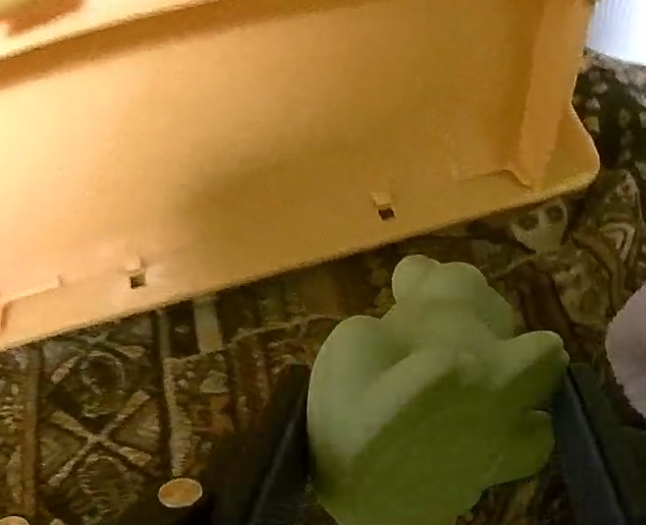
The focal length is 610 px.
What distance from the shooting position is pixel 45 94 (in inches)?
5.97

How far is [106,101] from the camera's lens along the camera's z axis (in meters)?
0.161

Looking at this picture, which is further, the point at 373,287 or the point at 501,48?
the point at 373,287

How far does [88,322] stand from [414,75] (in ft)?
0.458

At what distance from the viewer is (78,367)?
0.669ft

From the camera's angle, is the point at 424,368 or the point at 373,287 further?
the point at 373,287

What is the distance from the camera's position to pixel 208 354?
8.06 inches

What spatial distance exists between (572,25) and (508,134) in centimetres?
5.2

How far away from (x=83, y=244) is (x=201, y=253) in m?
0.043

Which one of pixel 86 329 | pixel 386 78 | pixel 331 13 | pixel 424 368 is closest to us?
pixel 424 368

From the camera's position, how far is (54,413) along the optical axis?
192 mm

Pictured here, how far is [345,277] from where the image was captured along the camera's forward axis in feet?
0.728

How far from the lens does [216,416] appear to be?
0.616 ft

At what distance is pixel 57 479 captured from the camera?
6.89 inches

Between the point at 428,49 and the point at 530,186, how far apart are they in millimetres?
77

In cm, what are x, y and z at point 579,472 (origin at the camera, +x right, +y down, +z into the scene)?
(4.1, 3.6, 9.0)

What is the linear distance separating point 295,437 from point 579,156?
189 mm

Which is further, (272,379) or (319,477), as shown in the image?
(272,379)

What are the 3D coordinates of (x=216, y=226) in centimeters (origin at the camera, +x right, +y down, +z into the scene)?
(-3.8, -1.2, 21.0)

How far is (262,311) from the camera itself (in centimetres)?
21.5

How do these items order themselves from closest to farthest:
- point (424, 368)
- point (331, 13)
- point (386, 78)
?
point (424, 368) → point (331, 13) → point (386, 78)

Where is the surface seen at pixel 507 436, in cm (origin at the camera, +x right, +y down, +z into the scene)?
(3.4, 3.3, 10.7)

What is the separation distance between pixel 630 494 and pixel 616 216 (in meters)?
0.181
